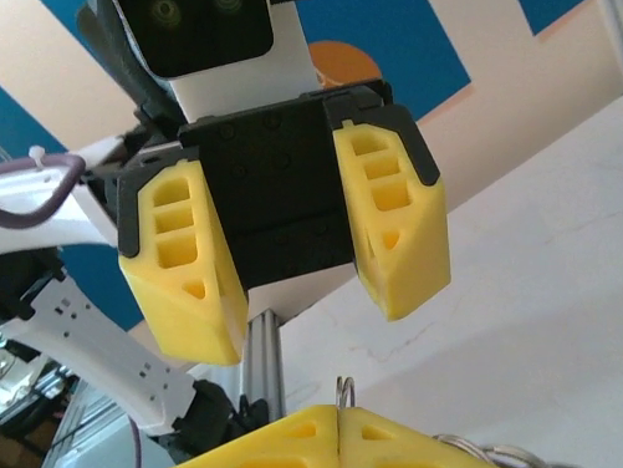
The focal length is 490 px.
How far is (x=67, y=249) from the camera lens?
0.802 m

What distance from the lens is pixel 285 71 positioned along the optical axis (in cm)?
17.3

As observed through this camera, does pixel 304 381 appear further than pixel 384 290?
Yes

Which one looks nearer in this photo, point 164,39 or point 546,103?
point 164,39

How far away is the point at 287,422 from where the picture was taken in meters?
0.081

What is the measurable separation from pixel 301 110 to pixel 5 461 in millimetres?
3111

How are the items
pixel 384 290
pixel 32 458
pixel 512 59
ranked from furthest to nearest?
pixel 32 458 → pixel 512 59 → pixel 384 290

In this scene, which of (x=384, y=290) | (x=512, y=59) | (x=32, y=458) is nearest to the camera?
(x=384, y=290)

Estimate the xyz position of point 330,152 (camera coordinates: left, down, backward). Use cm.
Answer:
(-0.7, -2.9, -17.7)

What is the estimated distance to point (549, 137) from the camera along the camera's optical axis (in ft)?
2.585

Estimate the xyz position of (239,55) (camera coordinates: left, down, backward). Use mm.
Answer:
(23, -58, -163)

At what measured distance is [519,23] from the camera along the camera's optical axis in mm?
705

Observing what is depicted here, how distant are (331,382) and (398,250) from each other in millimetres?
556

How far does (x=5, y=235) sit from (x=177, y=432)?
0.274 m

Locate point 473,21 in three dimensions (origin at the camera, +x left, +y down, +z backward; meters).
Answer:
(-0.232, -0.303, -0.699)

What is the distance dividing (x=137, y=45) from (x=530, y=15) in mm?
710

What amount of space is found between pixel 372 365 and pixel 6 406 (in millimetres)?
1139

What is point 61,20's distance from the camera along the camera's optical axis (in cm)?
65.2

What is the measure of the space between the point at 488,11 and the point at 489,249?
1.124ft

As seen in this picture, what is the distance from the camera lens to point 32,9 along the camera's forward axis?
64.3 cm

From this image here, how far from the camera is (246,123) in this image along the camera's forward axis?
0.168 metres

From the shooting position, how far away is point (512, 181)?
28.13 inches

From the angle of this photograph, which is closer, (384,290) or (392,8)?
(384,290)
